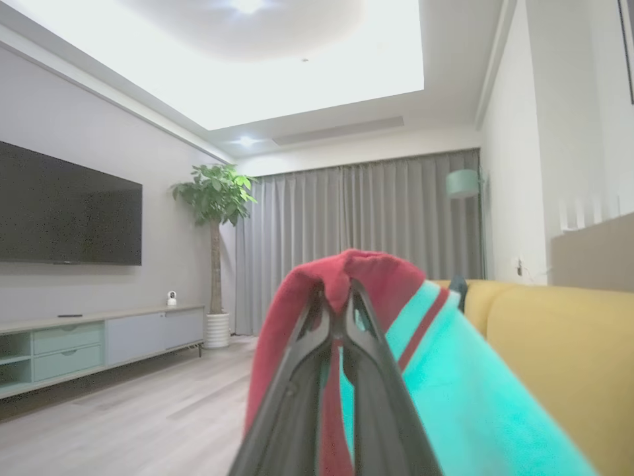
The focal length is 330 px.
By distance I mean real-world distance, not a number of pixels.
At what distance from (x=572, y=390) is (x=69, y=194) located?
292.4cm

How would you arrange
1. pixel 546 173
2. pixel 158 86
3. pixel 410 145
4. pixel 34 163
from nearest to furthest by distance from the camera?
pixel 546 173, pixel 34 163, pixel 158 86, pixel 410 145

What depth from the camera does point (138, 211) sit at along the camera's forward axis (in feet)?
9.542

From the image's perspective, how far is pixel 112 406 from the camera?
188.3 centimetres

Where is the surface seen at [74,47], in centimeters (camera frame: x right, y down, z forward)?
(-170.1, -133.5, 241.6)

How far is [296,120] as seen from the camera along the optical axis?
139.98 inches

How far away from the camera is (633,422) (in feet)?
1.058

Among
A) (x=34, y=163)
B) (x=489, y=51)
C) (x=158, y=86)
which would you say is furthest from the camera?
(x=158, y=86)

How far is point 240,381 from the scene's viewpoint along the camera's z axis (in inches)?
90.48

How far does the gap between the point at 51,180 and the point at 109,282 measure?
84.9 cm

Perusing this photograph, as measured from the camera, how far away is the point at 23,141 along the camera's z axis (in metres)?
2.206

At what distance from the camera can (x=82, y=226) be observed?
244.7cm

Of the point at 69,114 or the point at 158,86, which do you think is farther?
the point at 158,86

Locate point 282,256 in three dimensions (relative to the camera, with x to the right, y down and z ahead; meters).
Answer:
(-0.432, 0.241, 4.111)

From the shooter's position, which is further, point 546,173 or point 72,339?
point 72,339

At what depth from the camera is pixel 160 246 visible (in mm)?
3184

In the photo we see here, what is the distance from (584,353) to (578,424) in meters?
0.102

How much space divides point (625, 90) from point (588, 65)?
354 mm

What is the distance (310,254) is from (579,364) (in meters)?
3.527

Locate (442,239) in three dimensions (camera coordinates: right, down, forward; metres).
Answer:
(1.362, 0.019, 3.489)

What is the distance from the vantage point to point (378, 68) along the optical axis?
2776 millimetres

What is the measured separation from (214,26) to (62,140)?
135.6 cm
